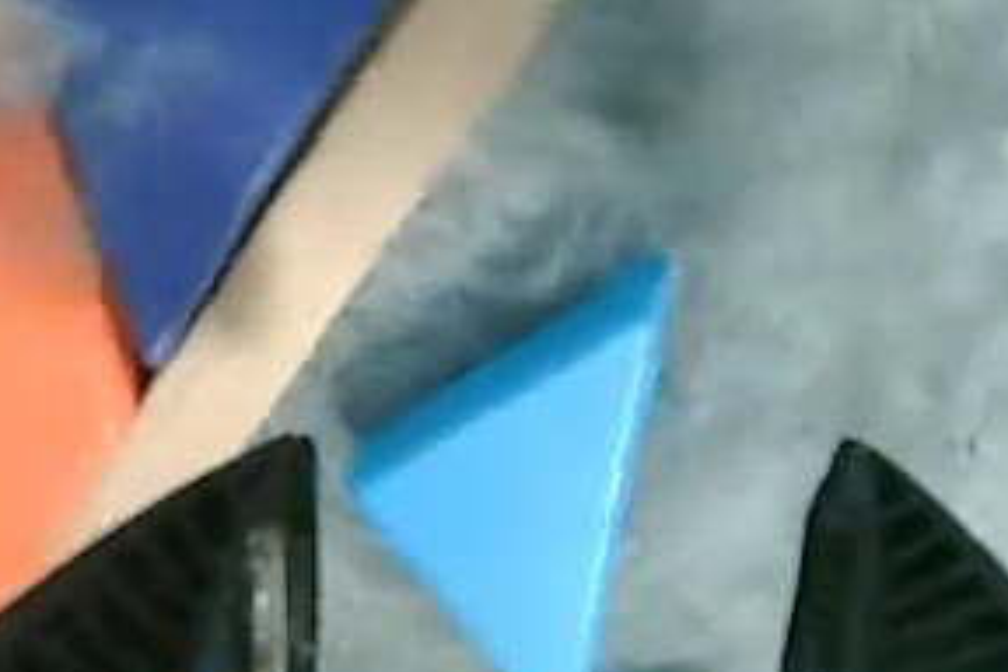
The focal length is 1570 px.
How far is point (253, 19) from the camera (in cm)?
12.4
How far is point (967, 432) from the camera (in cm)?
14.5
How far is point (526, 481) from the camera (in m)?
0.138
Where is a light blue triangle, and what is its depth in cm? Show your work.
Position in the image: (530, 456)
Opposite edges: (355, 445), (629, 502)
Size in pixels = sqrt((629 - 355)**2 + (502 - 445)**2) = 280 px
Physical size ~ 2.5 cm
Depth = focal length * physical size / size in pixels = 1570 * 2.5 / 280 = 14.0 cm
